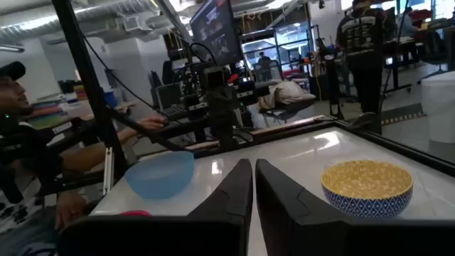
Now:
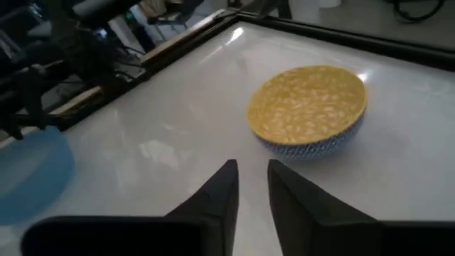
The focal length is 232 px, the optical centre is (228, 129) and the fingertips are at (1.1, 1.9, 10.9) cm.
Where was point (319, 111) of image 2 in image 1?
[379, 195]
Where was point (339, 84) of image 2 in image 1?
[397, 178]
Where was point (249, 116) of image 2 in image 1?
[323, 178]
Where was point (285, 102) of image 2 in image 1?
[353, 182]
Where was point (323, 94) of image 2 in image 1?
[384, 185]
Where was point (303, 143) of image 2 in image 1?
[356, 198]
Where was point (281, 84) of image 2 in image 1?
[352, 168]
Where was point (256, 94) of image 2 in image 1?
[331, 168]
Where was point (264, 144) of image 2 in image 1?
[326, 195]
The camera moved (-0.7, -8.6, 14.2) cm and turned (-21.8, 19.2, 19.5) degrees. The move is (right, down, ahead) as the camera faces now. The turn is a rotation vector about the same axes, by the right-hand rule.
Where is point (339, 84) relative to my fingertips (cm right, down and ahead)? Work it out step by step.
Same point in image 1: (397, 178)
Lens distortion: small
With the camera's turn undone = (397, 178) rotated by (21.8, -19.2, -19.5) degrees = (294, 49)
Disparity in x = 294 - 339 = -45 px
Pixels from centre = 294 - 228 = 66 px
Depth = (focal length × move right - pixels from centre × move ahead) / disparity = (232 × (-0.7) - 66 × 14.2) / (-45) = (-162.4 - 937.2) / (-45) = -1099.6 / (-45) = 24.4 cm
Right of the camera = (x - centre x) × depth / focal length = (339 - 228) × 24.4 / 232 = 11.7 cm
Down from the camera = (y - centre y) × depth / focal length = (84 - 129) × 24.4 / 232 = -4.7 cm
From the fingertips = (right, down, depth) - fingertips = (11.7, -4.7, 24.4) - (1.1, 1.9, 10.9) = (10.6, -6.6, 13.5) cm
Between the fingers? no
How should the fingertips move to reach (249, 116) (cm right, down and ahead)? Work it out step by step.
Same point in image 1: (323, 178)
Lens distortion: small
With the camera's turn undone = (323, 178) rotated by (21.8, -19.2, -19.5) degrees = (237, 69)
Disparity in y = 69 - 116 = -47 px
Pixels from centre = 69 - 129 = -60 px
Depth = (focal length × move down - pixels from centre × move ahead) / disparity = (232 × (-8.6) - (-60) × 14.2) / (-47) = (-1995.2 - (-852)) / (-47) = -1143.2 / (-47) = 24.3 cm
Right of the camera = (x - centre x) × depth / focal length = (249 - 228) × 24.3 / 232 = 2.2 cm
Down from the camera = (y - centre y) × depth / focal length = (116 - 129) × 24.3 / 232 = -1.4 cm
From the fingertips = (right, down, depth) - fingertips = (2.2, -1.4, 24.3) - (1.1, 1.9, 10.9) = (1.1, -3.3, 13.4) cm
Between the fingers? no
